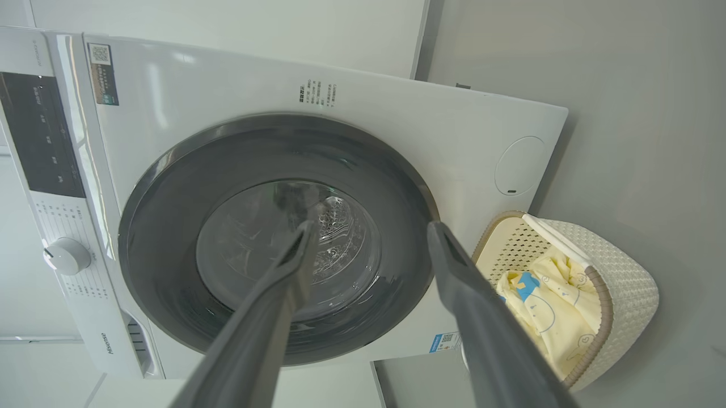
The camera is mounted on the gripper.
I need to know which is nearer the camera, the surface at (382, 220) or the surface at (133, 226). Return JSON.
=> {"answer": "surface at (133, 226)"}
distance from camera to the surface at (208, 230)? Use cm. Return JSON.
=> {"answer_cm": 37.9}
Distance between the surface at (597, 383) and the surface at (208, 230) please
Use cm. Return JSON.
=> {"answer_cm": 60.3}
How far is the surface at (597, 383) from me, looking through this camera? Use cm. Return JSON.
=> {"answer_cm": 40.2}
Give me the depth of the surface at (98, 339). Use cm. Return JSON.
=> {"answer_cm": 42.5}
